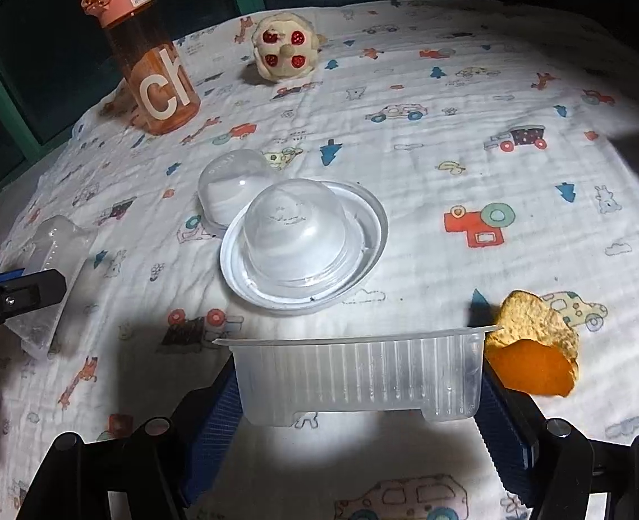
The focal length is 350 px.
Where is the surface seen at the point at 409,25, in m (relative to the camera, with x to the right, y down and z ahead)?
(0.128, -0.363, 0.432)

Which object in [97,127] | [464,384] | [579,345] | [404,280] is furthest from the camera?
[97,127]

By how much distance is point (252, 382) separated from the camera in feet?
0.329

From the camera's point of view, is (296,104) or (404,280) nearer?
(404,280)

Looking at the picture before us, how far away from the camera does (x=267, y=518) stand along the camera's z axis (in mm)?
119

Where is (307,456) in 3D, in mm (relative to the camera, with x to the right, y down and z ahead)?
(-7, 85, 133)

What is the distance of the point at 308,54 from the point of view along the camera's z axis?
348 millimetres

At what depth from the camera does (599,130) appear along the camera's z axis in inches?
8.12

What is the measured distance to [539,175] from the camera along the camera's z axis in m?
0.194

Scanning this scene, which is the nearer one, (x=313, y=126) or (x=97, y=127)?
(x=313, y=126)

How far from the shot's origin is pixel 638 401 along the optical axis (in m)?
0.096

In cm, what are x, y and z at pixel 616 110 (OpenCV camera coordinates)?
(28.1, -15.0, 21.8)

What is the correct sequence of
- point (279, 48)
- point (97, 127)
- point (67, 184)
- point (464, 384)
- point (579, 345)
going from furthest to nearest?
point (97, 127)
point (67, 184)
point (279, 48)
point (579, 345)
point (464, 384)

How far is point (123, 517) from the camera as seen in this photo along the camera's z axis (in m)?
0.127

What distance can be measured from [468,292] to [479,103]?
19.6 centimetres

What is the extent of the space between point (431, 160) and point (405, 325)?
12.6 cm

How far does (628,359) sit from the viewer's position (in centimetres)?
11.0

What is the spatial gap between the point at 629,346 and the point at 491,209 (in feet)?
0.373

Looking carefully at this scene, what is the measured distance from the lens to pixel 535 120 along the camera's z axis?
0.229 metres

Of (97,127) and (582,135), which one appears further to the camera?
(97,127)

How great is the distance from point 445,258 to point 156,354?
0.577ft

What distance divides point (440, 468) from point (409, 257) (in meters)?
0.109

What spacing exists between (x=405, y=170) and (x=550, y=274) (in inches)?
4.68
